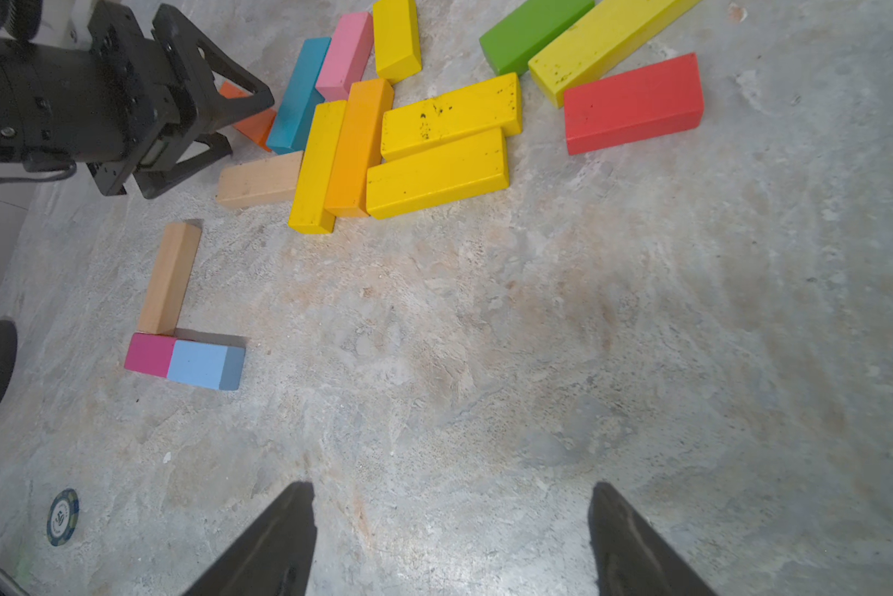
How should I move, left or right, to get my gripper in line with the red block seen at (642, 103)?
Right.
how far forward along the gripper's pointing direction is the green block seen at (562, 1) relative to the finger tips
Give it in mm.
Approx. 196mm.
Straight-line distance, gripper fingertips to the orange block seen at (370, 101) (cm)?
Approx. 23.9cm.
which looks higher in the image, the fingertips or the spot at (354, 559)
The fingertips.
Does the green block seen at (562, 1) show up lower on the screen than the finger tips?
No.
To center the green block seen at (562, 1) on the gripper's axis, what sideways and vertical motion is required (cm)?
6.5cm to the right, then 13.1cm up.
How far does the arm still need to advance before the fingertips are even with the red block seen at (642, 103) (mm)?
Approx. 136mm.
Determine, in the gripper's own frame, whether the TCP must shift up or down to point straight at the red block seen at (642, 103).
Up.
